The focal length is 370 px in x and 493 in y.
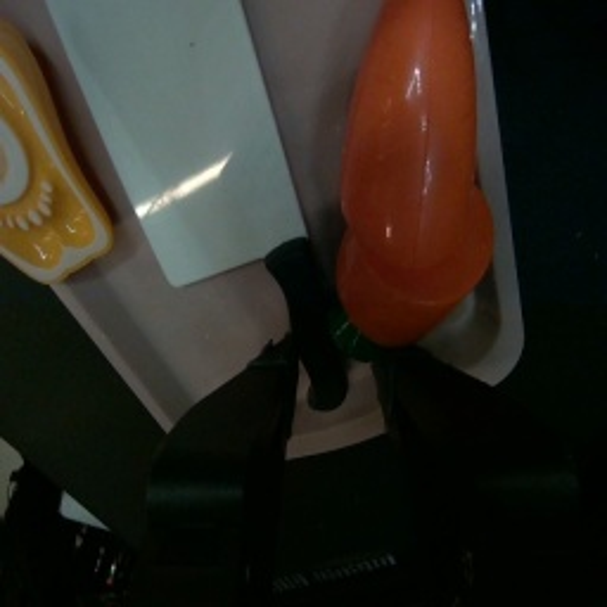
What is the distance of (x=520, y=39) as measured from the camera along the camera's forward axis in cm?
9.4

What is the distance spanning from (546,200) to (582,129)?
0.66 inches

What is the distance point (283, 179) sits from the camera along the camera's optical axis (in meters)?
0.110

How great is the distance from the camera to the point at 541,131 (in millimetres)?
104

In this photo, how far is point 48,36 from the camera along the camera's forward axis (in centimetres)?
9.7

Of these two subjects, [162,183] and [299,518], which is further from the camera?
[299,518]

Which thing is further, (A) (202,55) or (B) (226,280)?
(B) (226,280)

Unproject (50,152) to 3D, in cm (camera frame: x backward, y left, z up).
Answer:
(-9.7, 6.7, 2.9)

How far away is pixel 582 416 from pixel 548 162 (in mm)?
93

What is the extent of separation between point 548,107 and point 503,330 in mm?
51

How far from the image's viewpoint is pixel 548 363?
5.62 inches

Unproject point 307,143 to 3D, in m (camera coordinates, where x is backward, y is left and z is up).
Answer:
(-0.110, 0.000, 0.035)

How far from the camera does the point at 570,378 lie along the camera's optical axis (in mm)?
145

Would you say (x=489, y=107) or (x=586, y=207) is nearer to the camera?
(x=489, y=107)

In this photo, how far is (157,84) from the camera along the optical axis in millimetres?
100

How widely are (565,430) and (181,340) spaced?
165 millimetres

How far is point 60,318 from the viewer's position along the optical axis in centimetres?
14.9
